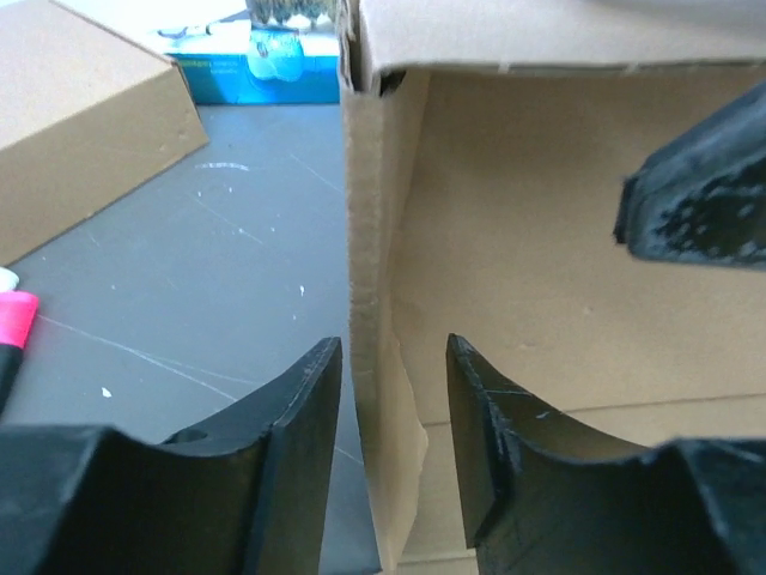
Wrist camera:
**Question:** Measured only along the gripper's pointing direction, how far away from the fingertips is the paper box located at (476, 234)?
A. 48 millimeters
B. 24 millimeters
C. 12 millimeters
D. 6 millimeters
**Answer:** A. 48 millimeters

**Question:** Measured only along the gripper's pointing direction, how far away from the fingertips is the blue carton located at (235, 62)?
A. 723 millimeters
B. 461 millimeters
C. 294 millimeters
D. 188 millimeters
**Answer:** C. 294 millimeters

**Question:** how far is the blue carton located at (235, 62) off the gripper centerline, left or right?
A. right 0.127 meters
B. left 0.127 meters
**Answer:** B. left 0.127 meters

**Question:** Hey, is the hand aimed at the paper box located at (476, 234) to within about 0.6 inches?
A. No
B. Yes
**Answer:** A. No

